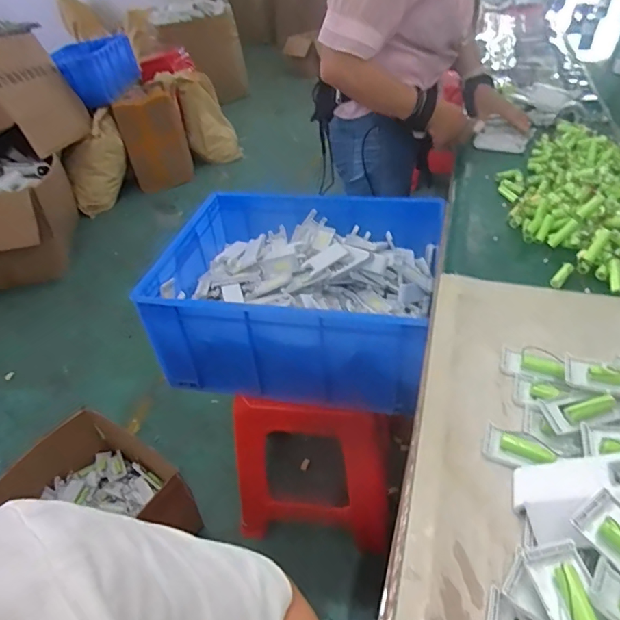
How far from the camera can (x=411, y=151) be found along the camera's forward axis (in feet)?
3.625

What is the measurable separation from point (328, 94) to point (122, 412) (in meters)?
1.381

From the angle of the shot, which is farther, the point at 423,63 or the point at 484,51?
the point at 484,51

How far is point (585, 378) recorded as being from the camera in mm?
481

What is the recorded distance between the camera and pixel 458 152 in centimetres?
105.0

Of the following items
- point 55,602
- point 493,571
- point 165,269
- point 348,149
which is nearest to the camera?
point 55,602

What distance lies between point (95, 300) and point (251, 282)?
147.3 centimetres

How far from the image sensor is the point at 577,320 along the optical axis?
1.976 ft

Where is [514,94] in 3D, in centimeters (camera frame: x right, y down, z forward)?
(58.1, -61.3, 129.5)

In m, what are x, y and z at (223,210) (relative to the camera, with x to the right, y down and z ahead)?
(-0.211, -0.243, 1.097)

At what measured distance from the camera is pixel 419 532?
0.414m

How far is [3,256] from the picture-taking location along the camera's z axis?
2.125m

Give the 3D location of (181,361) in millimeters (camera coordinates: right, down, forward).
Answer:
(-246, 99, 866)

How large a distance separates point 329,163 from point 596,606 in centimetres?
108.2

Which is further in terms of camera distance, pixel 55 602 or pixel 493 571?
pixel 493 571

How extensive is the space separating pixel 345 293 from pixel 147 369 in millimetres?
1116

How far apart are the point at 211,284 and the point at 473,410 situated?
62.6cm

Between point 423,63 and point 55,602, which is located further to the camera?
point 423,63

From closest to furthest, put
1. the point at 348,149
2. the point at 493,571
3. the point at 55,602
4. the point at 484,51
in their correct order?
the point at 55,602 < the point at 493,571 < the point at 348,149 < the point at 484,51

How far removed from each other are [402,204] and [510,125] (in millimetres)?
372

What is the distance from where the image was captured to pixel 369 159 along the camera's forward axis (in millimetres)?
1092

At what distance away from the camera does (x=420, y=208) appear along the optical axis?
101.5 centimetres

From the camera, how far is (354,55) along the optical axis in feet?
2.783
